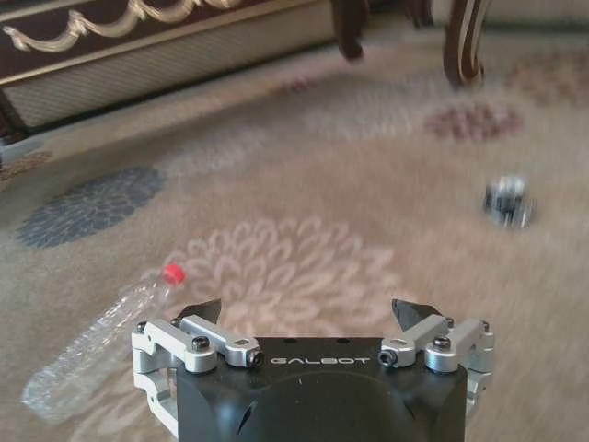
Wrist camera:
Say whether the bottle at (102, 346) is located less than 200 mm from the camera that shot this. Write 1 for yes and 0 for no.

0

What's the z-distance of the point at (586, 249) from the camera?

431 mm

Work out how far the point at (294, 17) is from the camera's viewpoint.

1867 mm

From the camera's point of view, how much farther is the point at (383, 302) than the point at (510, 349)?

87 mm

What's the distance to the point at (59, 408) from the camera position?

404 mm

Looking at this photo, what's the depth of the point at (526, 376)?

326 mm

